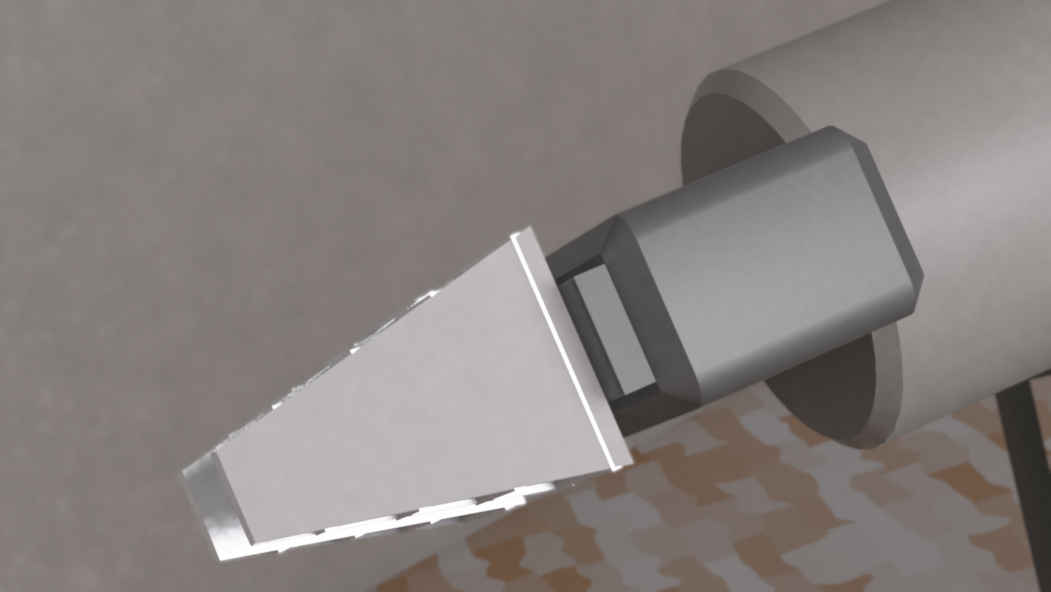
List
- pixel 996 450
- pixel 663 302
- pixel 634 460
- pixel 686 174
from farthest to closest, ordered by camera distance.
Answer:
pixel 634 460, pixel 996 450, pixel 686 174, pixel 663 302

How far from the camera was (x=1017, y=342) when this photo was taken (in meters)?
0.517

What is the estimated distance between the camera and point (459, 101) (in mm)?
4081

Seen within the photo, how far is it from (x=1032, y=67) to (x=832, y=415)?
6.5cm

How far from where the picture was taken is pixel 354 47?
156.42 inches

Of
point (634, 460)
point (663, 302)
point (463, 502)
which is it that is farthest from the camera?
point (634, 460)

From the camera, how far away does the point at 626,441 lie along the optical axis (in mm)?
4278

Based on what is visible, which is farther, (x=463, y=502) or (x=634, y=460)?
(x=634, y=460)

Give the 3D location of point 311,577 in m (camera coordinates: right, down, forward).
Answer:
(-0.258, 0.338, 3.951)

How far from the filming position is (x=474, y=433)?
0.474 meters

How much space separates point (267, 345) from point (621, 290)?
11.317 feet

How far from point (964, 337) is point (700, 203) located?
63 millimetres

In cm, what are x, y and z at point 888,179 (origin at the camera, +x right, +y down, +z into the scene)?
(5.5, -1.8, 50.2)

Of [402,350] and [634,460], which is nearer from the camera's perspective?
[402,350]

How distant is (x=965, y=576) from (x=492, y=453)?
10.221 feet

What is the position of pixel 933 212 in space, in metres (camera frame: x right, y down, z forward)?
(0.062, -0.013, 0.502)

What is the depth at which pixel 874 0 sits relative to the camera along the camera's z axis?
14.957 ft

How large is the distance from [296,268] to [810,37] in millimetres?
3413

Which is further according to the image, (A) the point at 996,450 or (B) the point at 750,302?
(A) the point at 996,450

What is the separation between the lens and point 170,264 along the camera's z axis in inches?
149.86

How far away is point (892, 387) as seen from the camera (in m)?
0.510

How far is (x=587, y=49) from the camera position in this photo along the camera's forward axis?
4.217 m

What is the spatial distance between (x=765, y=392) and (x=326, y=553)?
714 millimetres
